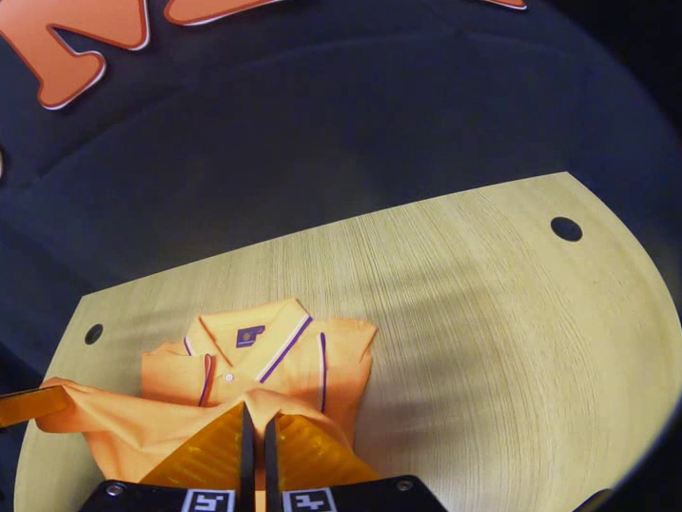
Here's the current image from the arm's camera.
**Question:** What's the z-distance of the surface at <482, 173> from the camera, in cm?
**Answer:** 44.7 centimeters

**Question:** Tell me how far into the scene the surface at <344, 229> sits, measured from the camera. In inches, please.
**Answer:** 18.9 inches

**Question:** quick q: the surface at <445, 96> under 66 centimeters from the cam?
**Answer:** yes

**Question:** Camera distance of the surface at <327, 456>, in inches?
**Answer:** 3.6 inches

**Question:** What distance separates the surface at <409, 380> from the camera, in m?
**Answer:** 0.279 meters

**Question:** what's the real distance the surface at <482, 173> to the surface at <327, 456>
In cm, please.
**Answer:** 48.9 centimeters

